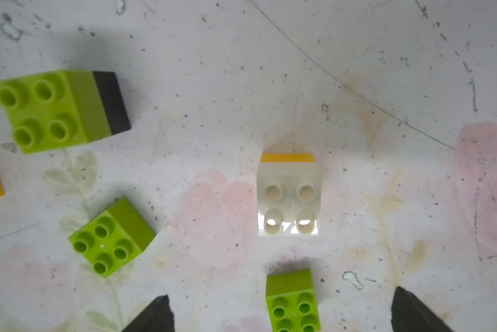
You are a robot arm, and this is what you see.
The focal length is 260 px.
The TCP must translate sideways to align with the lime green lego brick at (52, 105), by 10.4 cm left.
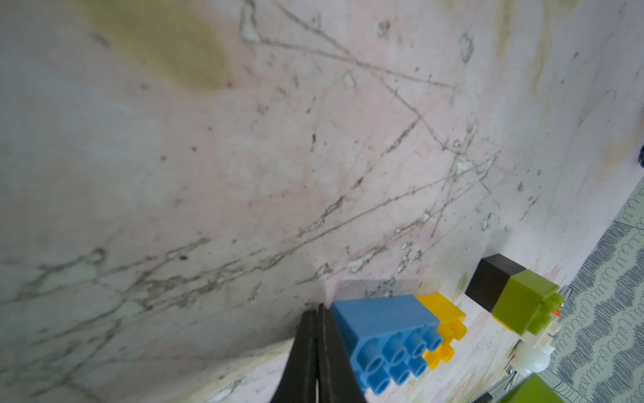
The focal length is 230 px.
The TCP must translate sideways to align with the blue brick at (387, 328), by 2.9 cm right.
